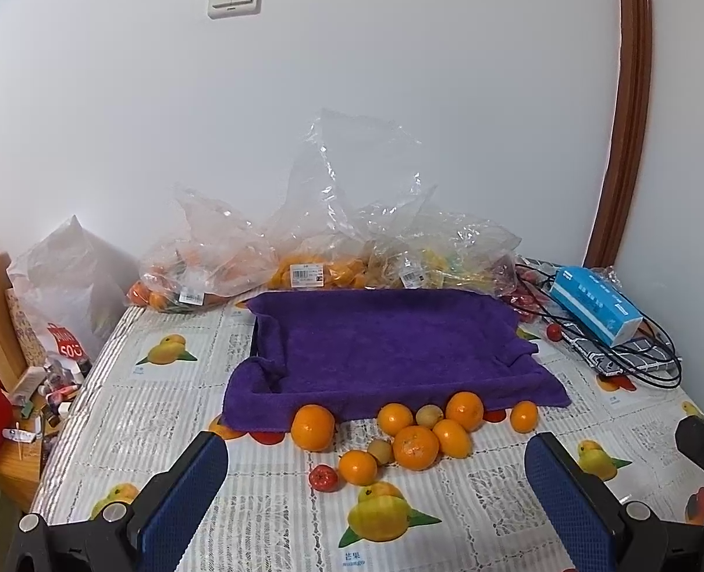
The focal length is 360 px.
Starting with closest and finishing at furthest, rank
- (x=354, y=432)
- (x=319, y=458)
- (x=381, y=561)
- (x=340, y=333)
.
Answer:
(x=381, y=561) < (x=319, y=458) < (x=354, y=432) < (x=340, y=333)

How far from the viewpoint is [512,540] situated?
0.22 m

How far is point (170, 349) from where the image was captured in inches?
17.14

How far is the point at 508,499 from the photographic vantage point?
26.0cm

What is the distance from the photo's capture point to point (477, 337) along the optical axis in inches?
18.67

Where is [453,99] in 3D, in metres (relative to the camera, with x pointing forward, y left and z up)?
(0.572, -0.176, 0.346)

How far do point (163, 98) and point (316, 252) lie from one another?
0.41 m

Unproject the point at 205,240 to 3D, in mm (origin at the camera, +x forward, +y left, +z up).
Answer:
(462, 202, 67)

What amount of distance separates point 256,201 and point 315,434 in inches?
18.10

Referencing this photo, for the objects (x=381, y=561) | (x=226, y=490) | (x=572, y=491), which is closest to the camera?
(x=572, y=491)

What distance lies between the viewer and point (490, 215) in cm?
68.2

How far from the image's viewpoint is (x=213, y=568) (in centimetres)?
19.7

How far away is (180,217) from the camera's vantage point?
2.030 ft

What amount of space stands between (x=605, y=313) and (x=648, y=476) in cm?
27.4

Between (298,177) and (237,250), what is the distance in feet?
0.41

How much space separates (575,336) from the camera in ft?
1.57

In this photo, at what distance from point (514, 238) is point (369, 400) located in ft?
0.94

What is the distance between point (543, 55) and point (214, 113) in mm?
624

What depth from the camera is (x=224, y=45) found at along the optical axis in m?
0.48

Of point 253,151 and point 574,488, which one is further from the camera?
point 253,151

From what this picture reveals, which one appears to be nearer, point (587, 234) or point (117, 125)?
point (117, 125)

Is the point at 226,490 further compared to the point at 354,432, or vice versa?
the point at 354,432

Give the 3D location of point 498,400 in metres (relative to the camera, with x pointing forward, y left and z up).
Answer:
(0.362, -0.165, -0.126)
